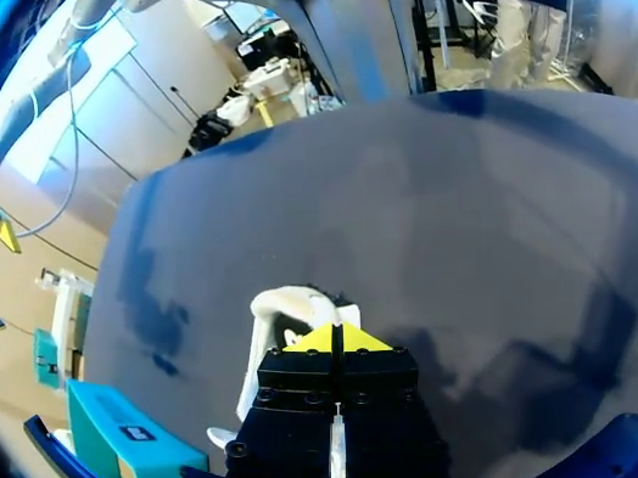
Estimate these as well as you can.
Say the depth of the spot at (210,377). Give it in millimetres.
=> 324
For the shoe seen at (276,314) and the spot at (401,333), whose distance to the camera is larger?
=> spot at (401,333)
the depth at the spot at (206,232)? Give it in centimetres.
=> 45.4
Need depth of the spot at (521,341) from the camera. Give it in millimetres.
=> 197
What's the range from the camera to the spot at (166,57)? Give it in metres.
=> 1.625
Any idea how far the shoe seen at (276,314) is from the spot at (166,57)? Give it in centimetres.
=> 263.2
